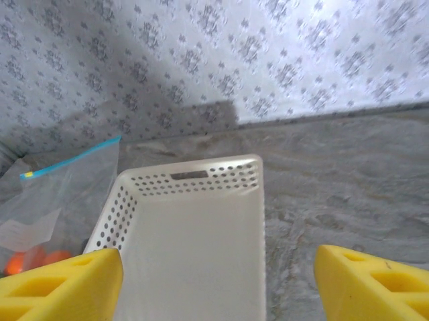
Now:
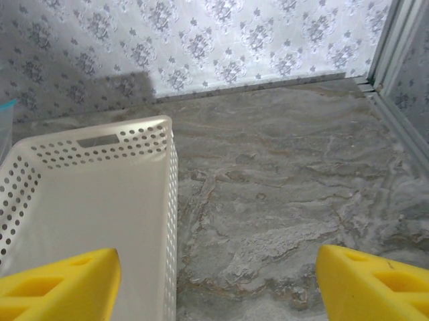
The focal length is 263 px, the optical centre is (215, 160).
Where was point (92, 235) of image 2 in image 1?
[183, 268]
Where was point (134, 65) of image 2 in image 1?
[220, 95]
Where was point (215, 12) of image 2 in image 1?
[308, 42]
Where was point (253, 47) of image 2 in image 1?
[347, 74]
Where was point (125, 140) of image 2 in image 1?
[214, 175]
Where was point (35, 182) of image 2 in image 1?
[133, 209]
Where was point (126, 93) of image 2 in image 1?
[210, 119]
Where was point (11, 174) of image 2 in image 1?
[116, 203]
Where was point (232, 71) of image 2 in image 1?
[321, 99]
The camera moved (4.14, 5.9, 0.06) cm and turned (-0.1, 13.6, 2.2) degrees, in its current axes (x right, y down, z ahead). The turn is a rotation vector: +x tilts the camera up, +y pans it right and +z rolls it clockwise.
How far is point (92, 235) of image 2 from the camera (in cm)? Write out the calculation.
Same point in image 1: (183, 268)
Lens distortion: small
With the camera's turn undone = (183, 268) rotated by (0.1, -13.6, -2.2) degrees = (121, 276)
Parallax in y = 276 − 235 = 41 px
Pixels from centre = 276 − 160 = 116 px
Depth = (focal length × move down − pixels from centre × move ahead) / parallax = (263 × 5.9 − 116 × 0.06) / 41 = (1551.7 − 6.96) / 41 = 1544.74 / 41 = 37.7 cm
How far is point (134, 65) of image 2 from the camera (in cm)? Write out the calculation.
Same point in image 1: (220, 95)
Lens distortion: small
With the camera's turn undone = (220, 95) rotated by (0.1, -13.6, -2.2) degrees = (154, 94)
Parallax in y = 94 − 65 = 29 px
Pixels from centre = 94 − 160 = -66 px
Depth = (focal length × move down − pixels from centre × move ahead) / parallax = (263 × 5.9 − (-66) × 0.06) / 29 = (1551.7 − (-3.96)) / 29 = 1555.66 / 29 = 53.6 cm
